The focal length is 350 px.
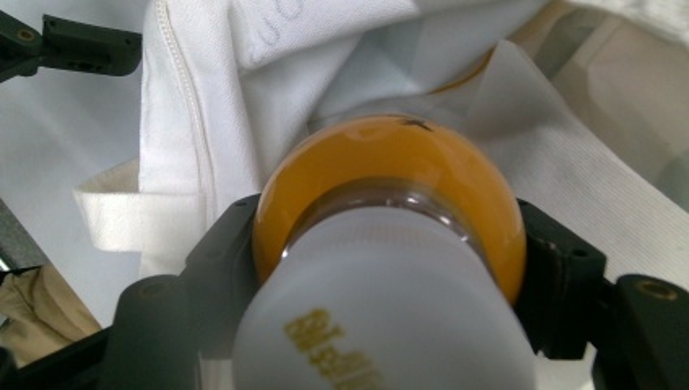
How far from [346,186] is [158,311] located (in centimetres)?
4.1

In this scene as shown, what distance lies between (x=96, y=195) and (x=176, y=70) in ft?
0.20

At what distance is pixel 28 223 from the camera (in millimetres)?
261

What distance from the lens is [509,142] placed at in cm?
13.0

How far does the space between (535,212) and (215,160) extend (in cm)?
11.4

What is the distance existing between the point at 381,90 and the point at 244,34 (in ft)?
0.23

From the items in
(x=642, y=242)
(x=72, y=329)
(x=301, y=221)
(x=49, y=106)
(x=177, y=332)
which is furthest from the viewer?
(x=72, y=329)

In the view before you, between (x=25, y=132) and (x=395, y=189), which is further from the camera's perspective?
(x=25, y=132)

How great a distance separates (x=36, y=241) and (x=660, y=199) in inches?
14.05

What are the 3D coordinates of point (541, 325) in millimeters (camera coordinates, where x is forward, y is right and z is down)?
(76, 43, 28)

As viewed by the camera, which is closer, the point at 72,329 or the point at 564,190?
the point at 564,190

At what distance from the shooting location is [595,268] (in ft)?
0.23

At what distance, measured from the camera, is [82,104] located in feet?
0.80

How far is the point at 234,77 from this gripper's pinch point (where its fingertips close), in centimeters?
7.0

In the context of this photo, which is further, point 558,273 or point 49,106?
point 49,106

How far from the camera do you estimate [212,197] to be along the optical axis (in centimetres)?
13.9

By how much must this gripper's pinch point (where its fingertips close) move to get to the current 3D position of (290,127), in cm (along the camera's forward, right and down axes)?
(3.7, -3.2, -3.5)

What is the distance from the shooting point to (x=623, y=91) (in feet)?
0.41

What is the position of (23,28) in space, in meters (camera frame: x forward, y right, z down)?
(0.138, -0.126, -0.065)

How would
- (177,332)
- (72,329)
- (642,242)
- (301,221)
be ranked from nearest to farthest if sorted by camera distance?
1. (177,332)
2. (301,221)
3. (642,242)
4. (72,329)

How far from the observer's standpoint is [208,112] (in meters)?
0.13

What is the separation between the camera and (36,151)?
255mm

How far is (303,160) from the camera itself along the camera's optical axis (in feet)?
0.26

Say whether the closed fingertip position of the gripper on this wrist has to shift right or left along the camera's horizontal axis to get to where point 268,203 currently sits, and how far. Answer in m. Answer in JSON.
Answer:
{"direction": "left", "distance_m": 0.026}

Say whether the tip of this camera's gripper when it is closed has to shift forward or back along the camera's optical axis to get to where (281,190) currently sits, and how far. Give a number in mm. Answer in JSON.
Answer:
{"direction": "back", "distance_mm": 32}

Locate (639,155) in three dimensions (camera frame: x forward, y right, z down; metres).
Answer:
(0.133, 0.112, -0.015)
